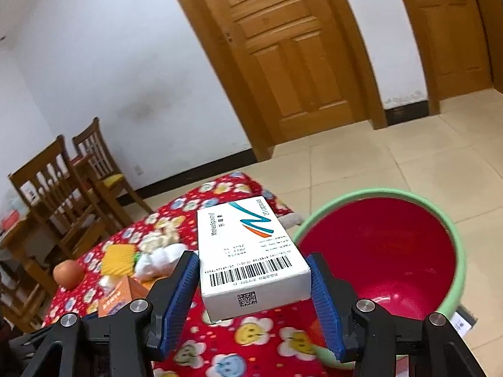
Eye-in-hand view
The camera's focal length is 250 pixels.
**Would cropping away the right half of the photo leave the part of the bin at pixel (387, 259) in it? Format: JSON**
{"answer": "no"}

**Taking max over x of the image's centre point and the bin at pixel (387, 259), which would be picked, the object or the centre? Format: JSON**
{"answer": "the object"}

